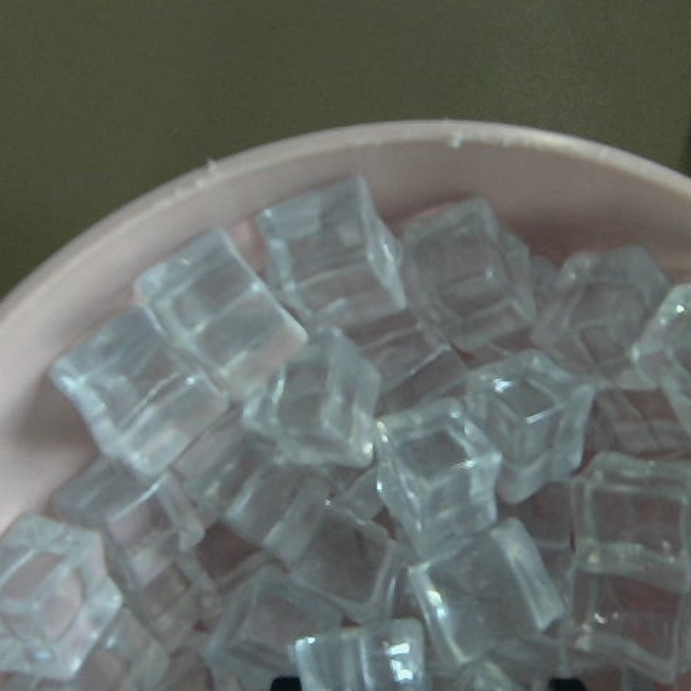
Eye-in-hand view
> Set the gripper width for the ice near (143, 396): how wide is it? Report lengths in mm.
approximately 29 millimeters
